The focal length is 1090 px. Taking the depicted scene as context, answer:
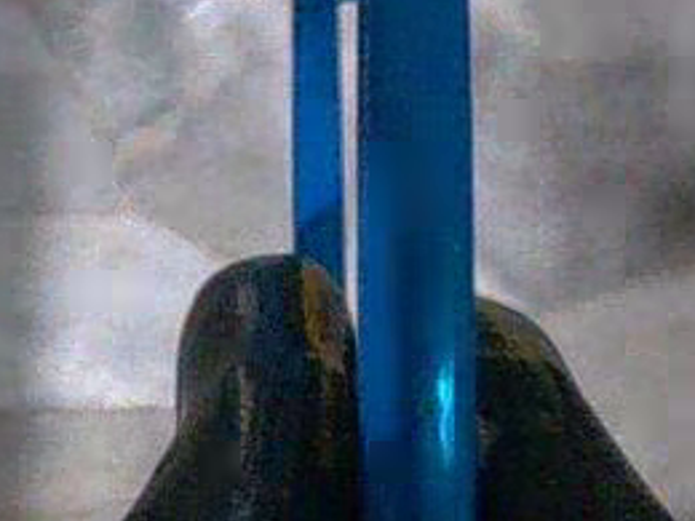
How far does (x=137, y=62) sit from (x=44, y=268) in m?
0.189

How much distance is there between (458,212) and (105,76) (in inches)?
31.16

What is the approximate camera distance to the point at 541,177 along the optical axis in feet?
2.815

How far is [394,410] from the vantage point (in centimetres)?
6.3

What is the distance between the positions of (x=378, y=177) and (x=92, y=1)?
0.835m

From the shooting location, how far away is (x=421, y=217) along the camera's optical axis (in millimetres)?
65

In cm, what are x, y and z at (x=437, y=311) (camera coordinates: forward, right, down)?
(6.4, 0.5, 0.3)

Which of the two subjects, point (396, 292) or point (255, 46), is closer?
point (396, 292)

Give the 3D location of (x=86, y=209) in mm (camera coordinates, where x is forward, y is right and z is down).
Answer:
(768, -187, -36)

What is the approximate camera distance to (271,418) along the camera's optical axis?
68 mm

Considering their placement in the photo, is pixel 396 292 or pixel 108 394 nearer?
pixel 396 292

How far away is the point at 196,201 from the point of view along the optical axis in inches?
31.01

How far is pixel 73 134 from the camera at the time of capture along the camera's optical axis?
2.605 feet

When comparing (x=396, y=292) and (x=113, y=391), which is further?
(x=113, y=391)

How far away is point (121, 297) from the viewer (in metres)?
0.741

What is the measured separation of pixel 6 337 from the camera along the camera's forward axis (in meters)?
0.712
